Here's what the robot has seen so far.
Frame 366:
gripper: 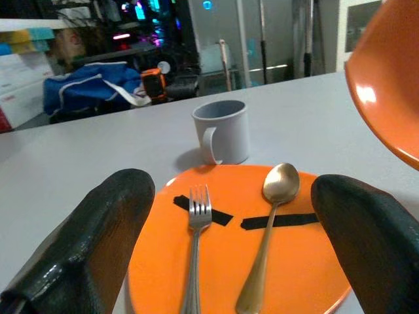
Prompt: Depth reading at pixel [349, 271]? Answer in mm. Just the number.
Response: 82

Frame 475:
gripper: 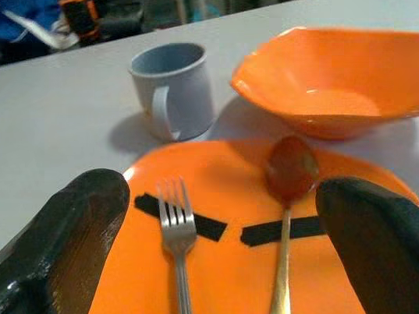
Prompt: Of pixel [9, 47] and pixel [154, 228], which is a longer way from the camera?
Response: pixel [9, 47]

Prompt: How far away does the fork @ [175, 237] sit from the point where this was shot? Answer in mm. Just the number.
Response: 237

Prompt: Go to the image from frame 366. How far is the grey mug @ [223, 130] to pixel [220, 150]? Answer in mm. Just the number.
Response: 31

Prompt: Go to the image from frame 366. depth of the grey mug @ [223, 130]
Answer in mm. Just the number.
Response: 374

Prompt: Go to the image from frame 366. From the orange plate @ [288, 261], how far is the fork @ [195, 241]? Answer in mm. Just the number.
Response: 89

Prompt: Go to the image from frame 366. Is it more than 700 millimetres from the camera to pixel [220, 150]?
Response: No

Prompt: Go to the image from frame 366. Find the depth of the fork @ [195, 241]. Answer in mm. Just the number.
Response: 263

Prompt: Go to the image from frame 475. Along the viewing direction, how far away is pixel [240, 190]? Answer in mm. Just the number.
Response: 268

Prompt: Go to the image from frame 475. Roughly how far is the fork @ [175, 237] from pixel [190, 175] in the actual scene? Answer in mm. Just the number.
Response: 67

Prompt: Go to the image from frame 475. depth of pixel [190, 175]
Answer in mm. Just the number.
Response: 288

